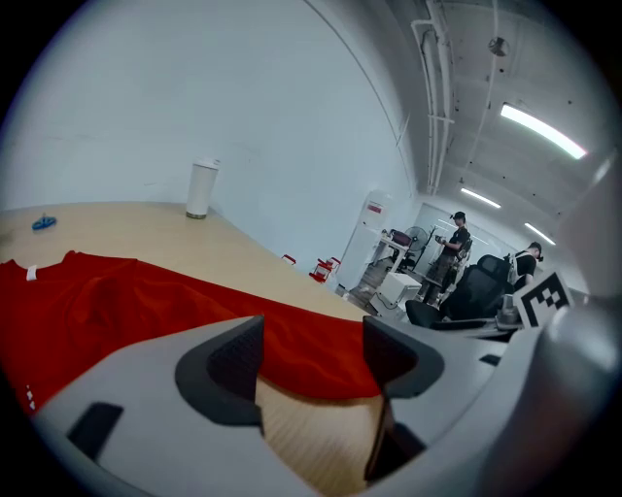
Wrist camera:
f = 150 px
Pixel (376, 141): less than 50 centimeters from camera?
no
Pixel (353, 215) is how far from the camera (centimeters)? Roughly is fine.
162 centimeters, roughly.
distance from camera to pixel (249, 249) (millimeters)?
I'd estimate 347 millimeters.
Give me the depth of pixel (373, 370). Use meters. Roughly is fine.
It's about 0.09 meters away.
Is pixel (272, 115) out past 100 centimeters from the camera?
no
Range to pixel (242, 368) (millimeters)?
About 73 millimeters.
